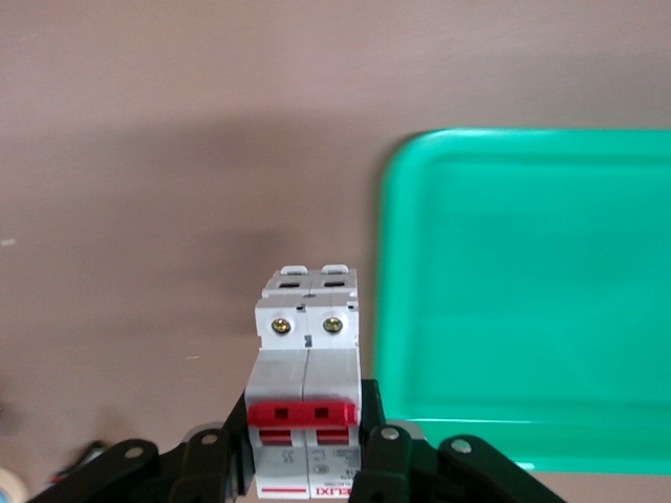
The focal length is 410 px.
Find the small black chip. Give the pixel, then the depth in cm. I don't see any small black chip in this image.
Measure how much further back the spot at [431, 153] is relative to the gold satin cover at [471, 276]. This image doesn't seem to have a gold satin cover in it.
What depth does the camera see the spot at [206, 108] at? I'd say 26.1 centimeters.
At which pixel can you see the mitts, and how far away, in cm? I don't see any mitts in this image.
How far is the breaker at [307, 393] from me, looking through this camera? About 12.4 centimeters from the camera.
